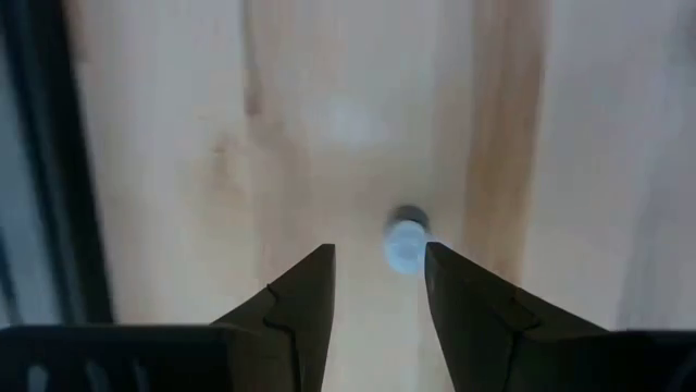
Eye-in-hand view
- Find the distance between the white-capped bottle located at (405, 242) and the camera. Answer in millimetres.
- 129 millimetres
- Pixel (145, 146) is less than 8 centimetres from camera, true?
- No
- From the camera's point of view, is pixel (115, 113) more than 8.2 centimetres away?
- Yes
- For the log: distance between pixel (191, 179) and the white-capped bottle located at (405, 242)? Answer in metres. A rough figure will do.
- 0.11 metres
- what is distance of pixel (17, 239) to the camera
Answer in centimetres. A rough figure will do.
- 19 centimetres
